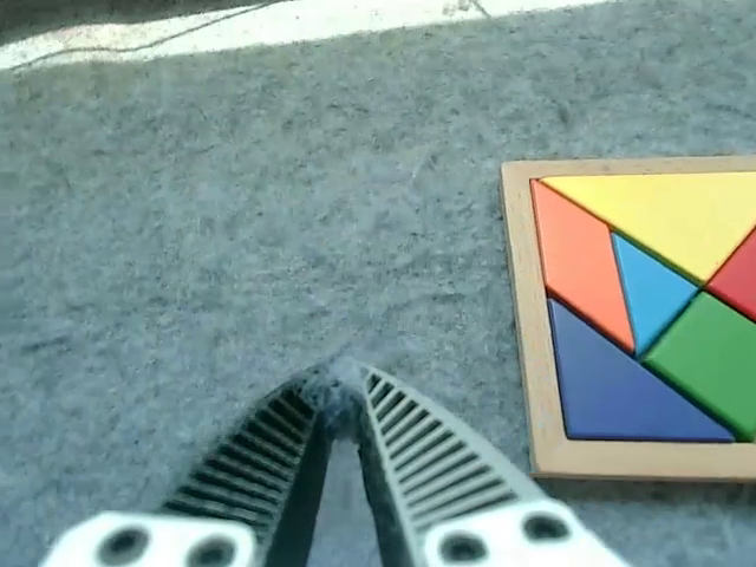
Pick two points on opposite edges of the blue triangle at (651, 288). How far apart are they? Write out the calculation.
Real span ≈ 2.1 cm
Edges: (624, 294), (687, 281)
Span in pixels = √((687 − 624)² + (294 − 281)²) = 64 px
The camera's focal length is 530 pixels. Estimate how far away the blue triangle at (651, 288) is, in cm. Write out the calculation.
Distance from the camera = focal length × real span / span in pixels = 530 × 2.1 / 64 = 17.4 cm
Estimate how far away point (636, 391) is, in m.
0.164
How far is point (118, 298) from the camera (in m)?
0.208
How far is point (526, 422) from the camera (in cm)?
17.0
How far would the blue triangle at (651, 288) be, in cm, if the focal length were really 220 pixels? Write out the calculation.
Distance from the camera = focal length × real span / span in pixels = 220 × 2.1 / 64 = 7.2 cm
